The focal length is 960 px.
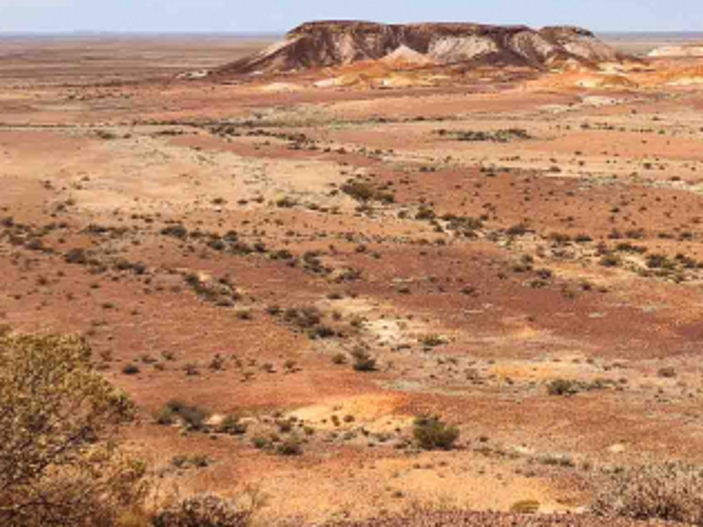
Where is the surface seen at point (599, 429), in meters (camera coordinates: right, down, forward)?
(3.92, 2.65, 14.95)

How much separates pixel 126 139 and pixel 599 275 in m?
44.6

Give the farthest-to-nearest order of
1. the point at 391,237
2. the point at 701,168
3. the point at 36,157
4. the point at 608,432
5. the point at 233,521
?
the point at 36,157
the point at 701,168
the point at 391,237
the point at 608,432
the point at 233,521

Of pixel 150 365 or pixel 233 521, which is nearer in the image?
pixel 233 521

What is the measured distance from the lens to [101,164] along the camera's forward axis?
5431 centimetres

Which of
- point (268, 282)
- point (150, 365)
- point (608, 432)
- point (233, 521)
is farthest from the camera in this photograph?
point (268, 282)

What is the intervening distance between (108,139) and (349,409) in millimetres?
52502

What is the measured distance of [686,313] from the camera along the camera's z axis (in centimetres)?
2298

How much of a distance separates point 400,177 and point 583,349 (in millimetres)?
28511

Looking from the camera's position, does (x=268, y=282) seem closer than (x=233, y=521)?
No

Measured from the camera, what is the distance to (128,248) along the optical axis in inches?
1293

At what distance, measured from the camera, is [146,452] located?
1465cm

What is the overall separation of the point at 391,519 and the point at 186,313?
17.8 m

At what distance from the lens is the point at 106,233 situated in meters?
35.8

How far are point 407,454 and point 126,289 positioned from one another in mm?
15002

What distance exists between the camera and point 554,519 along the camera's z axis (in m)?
7.12

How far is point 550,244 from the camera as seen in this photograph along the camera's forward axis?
32.9m

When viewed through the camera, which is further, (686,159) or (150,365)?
(686,159)

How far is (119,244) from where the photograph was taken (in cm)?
3372

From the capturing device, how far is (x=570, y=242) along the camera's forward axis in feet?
109

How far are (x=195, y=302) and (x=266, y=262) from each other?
533cm

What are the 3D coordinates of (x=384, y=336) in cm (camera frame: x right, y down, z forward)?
(83, 165, 2244)

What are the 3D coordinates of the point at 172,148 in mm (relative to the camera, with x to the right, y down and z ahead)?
(-10428, -7017, 60360)
